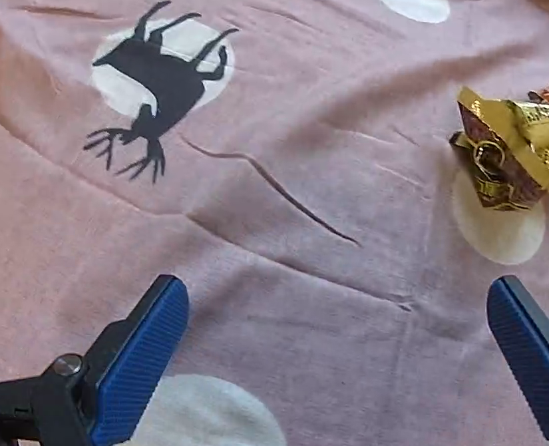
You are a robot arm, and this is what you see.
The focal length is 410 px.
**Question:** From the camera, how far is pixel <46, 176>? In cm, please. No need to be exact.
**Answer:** 16 cm

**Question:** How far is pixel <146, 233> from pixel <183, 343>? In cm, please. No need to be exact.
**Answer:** 5 cm

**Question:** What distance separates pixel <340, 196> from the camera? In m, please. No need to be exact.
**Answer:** 0.19 m

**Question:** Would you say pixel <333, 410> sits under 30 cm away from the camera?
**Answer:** yes

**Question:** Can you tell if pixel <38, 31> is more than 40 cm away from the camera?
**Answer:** no

